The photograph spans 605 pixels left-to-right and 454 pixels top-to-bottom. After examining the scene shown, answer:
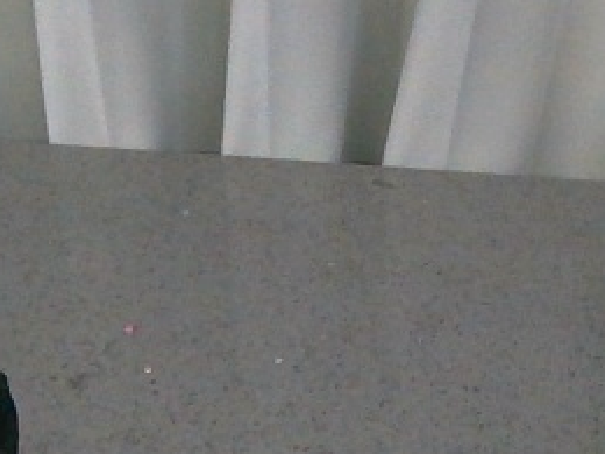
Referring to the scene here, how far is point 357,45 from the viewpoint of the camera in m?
0.658

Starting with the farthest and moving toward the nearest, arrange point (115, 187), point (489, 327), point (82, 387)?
point (115, 187), point (489, 327), point (82, 387)

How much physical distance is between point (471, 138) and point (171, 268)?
0.246m

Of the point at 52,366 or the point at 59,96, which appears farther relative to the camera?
the point at 59,96

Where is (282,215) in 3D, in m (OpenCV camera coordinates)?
(-0.013, -0.008, 0.624)

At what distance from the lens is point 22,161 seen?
67.1cm

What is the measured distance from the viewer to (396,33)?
656mm

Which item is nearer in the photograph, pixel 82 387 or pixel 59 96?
pixel 82 387

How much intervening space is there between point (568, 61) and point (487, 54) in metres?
0.065

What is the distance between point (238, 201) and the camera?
0.636m

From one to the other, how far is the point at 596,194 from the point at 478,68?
0.127 m

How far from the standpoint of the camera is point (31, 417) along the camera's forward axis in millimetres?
458

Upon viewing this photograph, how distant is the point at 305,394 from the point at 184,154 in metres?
0.273

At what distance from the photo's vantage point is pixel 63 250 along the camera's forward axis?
57.9 cm

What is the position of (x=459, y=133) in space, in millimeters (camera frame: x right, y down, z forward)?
(114, -68, 673)

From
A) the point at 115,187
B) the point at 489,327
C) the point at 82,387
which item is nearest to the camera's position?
the point at 82,387

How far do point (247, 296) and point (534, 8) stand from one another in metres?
0.272

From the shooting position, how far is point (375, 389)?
19.01 inches

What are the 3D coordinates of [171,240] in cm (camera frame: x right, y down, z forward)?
(-8.4, 0.9, 59.4)

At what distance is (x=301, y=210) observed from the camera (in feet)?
2.069

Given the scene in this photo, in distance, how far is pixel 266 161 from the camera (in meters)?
0.686

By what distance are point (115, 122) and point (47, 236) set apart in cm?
11.9

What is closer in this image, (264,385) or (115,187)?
(264,385)
